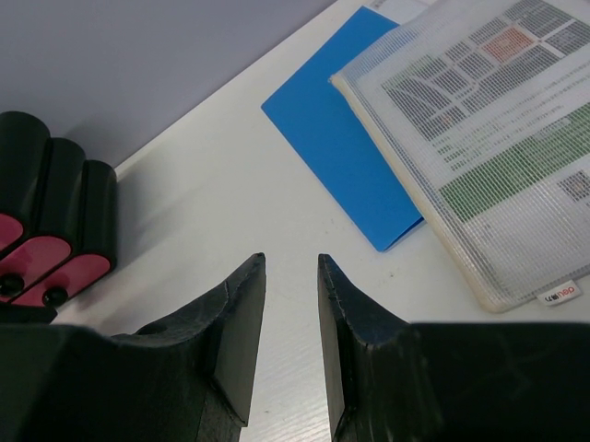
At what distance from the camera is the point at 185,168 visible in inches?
21.63

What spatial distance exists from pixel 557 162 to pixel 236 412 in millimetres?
305

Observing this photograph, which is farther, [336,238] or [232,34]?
[232,34]

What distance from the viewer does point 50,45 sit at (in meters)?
0.493

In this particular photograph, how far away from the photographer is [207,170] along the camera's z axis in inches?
20.47

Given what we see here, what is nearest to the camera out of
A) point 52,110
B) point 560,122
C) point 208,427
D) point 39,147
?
point 208,427

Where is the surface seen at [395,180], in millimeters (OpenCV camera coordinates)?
(93, -38, 358)

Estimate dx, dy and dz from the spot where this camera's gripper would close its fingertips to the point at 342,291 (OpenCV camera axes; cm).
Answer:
(1.7, 0.2, -4.6)

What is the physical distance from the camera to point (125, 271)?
0.503 m

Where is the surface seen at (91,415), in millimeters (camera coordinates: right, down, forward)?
(-23, 22, 39)

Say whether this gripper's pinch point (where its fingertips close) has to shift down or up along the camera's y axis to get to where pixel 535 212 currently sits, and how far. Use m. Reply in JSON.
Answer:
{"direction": "up", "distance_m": 0.024}

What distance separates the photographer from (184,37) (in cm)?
54.0

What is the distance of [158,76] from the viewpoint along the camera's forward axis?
56.8 centimetres

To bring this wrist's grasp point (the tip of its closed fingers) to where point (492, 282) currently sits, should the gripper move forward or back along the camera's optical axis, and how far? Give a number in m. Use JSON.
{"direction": "forward", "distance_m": 0.123}

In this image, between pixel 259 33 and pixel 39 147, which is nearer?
pixel 39 147

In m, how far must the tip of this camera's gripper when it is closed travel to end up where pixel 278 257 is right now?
0.242

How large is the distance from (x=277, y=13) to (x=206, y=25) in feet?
0.368

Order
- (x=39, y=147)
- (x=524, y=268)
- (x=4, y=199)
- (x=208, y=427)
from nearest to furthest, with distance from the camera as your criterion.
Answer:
1. (x=208, y=427)
2. (x=524, y=268)
3. (x=4, y=199)
4. (x=39, y=147)

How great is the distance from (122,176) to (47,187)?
0.545 ft

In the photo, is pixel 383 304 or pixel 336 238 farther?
pixel 336 238

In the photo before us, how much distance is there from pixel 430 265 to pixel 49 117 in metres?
0.599

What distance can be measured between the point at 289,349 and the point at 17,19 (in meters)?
0.536

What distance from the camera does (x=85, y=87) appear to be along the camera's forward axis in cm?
54.6

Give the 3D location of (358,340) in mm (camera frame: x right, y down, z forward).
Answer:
(10, 22, 64)

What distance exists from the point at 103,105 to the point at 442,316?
577mm

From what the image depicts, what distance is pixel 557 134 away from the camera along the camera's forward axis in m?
0.294

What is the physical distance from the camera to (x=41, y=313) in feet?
1.366
